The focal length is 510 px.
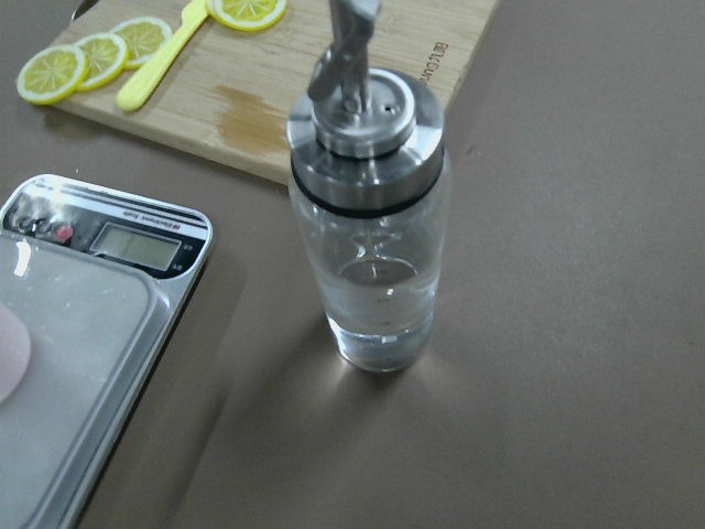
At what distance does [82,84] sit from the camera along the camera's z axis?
388 mm

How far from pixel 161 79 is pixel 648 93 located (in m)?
0.368

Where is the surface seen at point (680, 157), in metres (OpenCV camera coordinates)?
(0.225, -0.073, 0.350)

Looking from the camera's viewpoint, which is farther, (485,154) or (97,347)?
(485,154)

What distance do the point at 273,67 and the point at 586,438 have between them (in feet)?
1.081

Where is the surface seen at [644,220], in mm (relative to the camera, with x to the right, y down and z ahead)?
(188, -27, 328)

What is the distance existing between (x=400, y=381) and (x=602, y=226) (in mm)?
166

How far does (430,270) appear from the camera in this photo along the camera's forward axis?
211 mm

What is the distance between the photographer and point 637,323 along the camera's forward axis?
0.296 meters

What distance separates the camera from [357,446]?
0.895 ft

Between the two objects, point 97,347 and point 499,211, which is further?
point 499,211

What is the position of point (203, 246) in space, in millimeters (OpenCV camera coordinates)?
(-93, -10, 314)

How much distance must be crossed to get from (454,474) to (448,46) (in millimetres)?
304

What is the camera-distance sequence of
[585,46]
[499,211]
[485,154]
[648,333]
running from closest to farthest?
[648,333] < [499,211] < [485,154] < [585,46]

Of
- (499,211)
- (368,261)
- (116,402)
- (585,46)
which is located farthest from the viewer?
(585,46)

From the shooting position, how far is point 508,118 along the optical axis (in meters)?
0.376

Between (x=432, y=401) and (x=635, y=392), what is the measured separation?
0.361 ft

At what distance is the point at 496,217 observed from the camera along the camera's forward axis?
1.102 ft

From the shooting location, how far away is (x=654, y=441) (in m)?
0.265

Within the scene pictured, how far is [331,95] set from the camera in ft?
0.501

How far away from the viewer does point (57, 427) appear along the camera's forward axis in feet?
0.822

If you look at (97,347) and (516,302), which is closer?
(97,347)

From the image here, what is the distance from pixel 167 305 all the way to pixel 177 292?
1.0 centimetres
